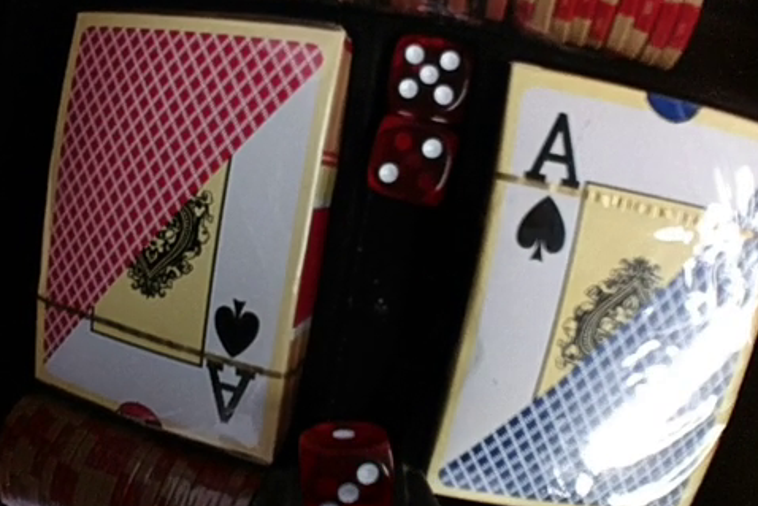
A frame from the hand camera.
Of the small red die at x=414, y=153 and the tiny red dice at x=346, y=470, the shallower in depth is the tiny red dice.
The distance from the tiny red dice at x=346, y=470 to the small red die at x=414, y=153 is 60 millimetres.
